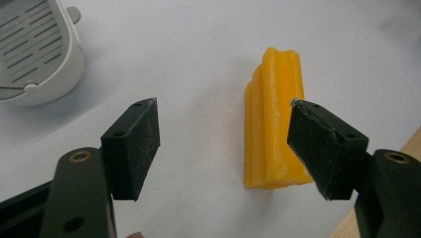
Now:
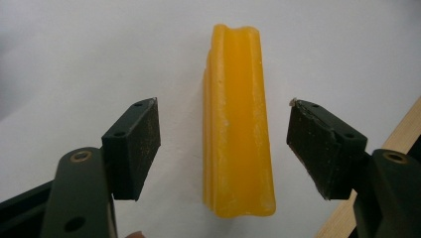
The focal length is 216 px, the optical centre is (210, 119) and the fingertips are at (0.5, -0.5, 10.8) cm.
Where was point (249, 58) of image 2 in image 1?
[293, 71]
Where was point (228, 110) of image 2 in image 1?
[279, 105]
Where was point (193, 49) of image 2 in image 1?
[237, 67]
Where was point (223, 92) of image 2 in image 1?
[275, 93]
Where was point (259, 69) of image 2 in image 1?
[300, 80]
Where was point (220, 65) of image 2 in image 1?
[272, 75]
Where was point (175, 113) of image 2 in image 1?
[222, 115]
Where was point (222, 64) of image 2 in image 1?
[274, 74]
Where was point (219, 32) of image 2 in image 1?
[271, 52]
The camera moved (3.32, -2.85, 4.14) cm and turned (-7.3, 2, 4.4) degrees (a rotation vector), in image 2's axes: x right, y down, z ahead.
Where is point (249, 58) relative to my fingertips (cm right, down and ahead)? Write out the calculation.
Same point in image 1: (293, 71)
Lens distortion: small
Without the rotation = (293, 71) rotated by (7.3, -2, -4.4) degrees = (282, 36)
Shift in x = 282 − 249 = 33 px
Pixels from centre = 282 − 210 = 72 px
Depth = (focal length × move right − pixels from centre × move ahead) / shift = (216 × 3.32 − 72 × 4.14) / 33 = (717.12 − 298.08) / 33 = 419.04 / 33 = 12.7 cm
Right of the camera = (x − centre x) × depth / focal length = (249 − 210) × 12.7 / 216 = 2.3 cm
Down from the camera = (y − centre y) × depth / focal length = (58 − 119) × 12.7 / 216 = -3.6 cm
Offset = (right, down, depth) − fingertips = (2.3, -3.6, 12.7) − (0.5, -0.5, 10.8) = (1.8, -3.1, 1.9) cm
Would the fingertips close on that exact spot? no
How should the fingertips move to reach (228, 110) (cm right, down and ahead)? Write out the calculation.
Same point in image 1: (279, 105)
Lens distortion: small
Without the rotation = (279, 105) rotated by (7.3, -2, -4.4) degrees = (270, 72)
Shift in x = 270 − 228 = 42 px
Pixels from centre = 270 − 210 = 60 px
Depth = (focal length × move right − pixels from centre × move ahead) / shift = (216 × 3.32 − 60 × 4.14) / 42 = (717.12 − 248.4) / 42 = 468.72 / 42 = 11.2 cm
Right of the camera = (x − centre x) × depth / focal length = (228 − 210) × 11.2 / 216 = 0.9 cm
Down from the camera = (y − centre y) × depth / focal length = (110 − 119) × 11.2 / 216 = -0.5 cm
Offset = (right, down, depth) − fingertips = (0.9, -0.5, 11.2) − (0.5, -0.5, 10.8) = (0.4, 0.0, 0.4) cm
Would the fingertips close on that exact spot? yes
